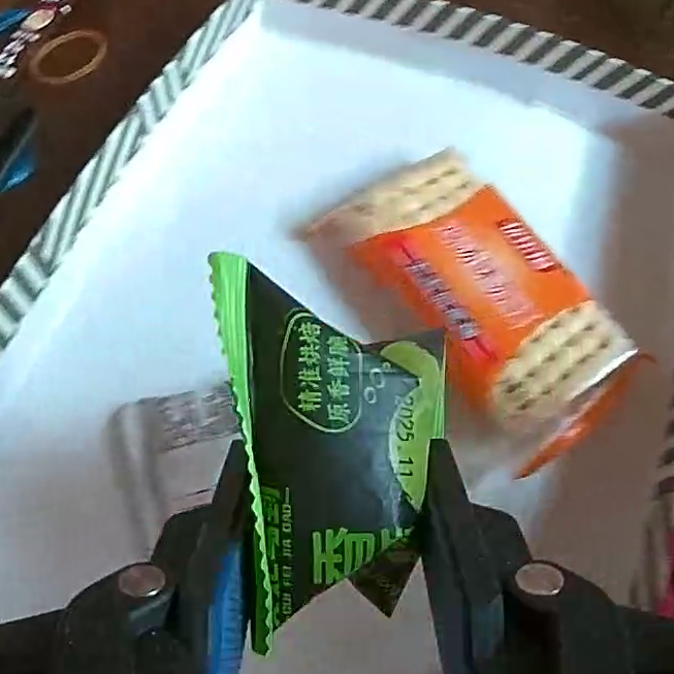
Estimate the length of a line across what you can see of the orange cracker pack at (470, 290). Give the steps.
Physical size ≈ 11.9 cm
Endpoints: (373, 181), (594, 429)
Size in pixels = √((594 - 373)² + (429 - 181)²) = 332 px
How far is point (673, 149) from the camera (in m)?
0.259
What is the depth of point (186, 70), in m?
0.253
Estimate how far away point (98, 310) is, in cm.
22.7
